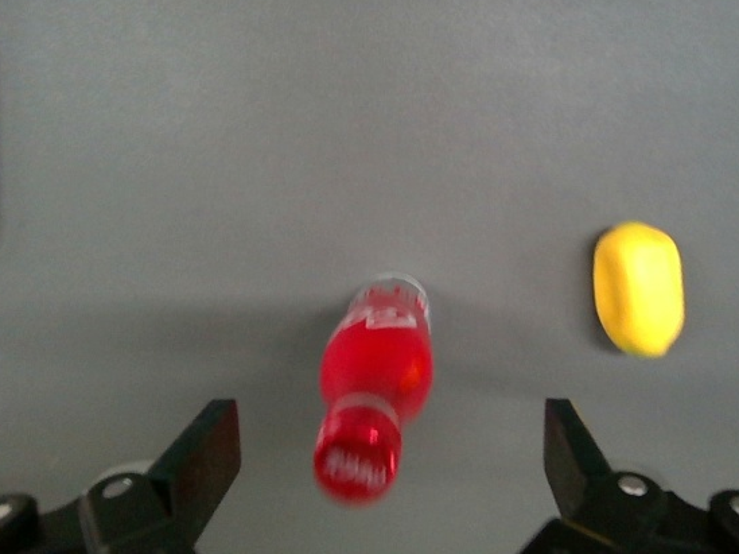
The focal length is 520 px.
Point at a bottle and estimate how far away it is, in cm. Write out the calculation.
Pixel: (377, 361)
Endpoints: (321, 384), (427, 393)
Span in pixels = sqrt((427 - 321)^2 + (393 - 384)^2) = 106 px
Physical span ≈ 4.4 cm
Depth = focal length * physical span / span in pixels = 520 * 4.4 / 106 = 21.6 cm
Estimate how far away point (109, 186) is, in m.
0.338
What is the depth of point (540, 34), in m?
0.332
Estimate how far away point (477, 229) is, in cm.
34.3
